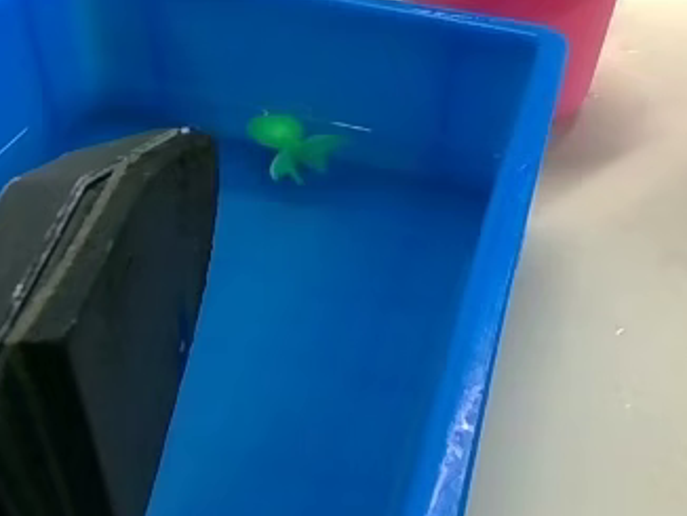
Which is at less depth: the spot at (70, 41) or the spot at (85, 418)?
spot at (85, 418)

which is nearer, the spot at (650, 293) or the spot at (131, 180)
spot at (131, 180)

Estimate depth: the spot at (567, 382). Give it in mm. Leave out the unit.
256

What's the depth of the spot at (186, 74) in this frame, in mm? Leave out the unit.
322

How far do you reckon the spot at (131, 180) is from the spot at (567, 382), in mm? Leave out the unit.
207

